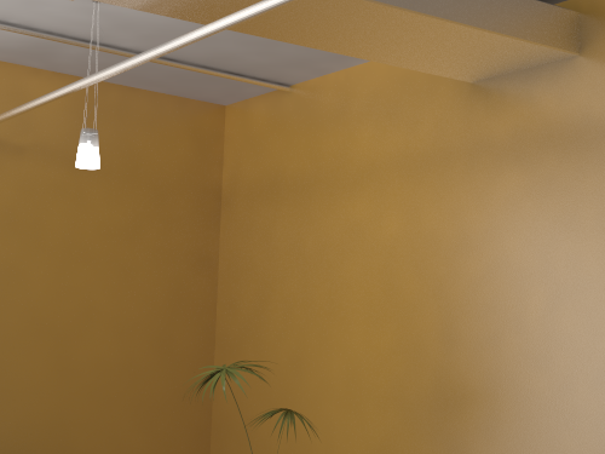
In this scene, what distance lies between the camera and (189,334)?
34.2 feet

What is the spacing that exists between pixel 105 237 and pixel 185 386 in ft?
5.45

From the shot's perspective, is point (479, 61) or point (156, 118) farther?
point (156, 118)

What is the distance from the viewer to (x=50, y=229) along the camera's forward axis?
9.62 m

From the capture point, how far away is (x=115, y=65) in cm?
686

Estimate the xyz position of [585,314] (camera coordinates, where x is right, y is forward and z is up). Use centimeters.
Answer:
(184, 710, -57)

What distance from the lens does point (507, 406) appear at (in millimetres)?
7534

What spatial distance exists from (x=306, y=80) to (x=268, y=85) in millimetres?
355

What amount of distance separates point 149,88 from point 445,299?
3836mm

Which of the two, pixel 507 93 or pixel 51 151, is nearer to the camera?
pixel 507 93

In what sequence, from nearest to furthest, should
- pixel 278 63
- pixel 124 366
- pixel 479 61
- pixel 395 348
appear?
pixel 479 61, pixel 395 348, pixel 278 63, pixel 124 366

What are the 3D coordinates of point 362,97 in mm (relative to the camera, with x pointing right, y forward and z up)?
(502, 9163, 1093)

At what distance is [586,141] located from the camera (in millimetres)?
7252

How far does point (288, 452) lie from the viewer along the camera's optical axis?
946 cm

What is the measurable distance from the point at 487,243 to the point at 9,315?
4.23 meters

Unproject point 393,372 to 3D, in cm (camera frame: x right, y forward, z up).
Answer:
(72, 849, -115)

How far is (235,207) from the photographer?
10.6 metres

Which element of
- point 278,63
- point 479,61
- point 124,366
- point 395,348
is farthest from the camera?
point 124,366

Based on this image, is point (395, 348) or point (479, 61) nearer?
point (479, 61)

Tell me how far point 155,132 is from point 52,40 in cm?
196

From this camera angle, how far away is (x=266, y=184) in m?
10.2

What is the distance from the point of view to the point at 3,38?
8.76m

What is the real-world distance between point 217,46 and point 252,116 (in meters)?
1.71
